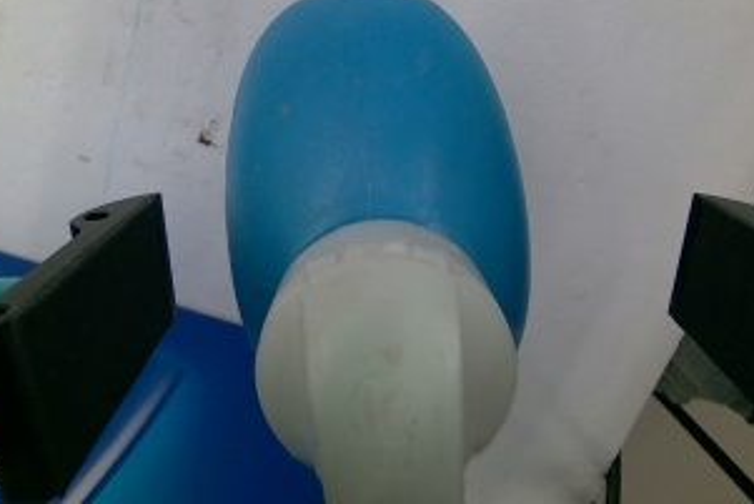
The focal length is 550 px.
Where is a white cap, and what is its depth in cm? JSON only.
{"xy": [387, 357], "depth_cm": 4.9}
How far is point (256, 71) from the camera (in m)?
0.092
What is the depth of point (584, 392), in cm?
29.1
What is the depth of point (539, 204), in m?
0.261
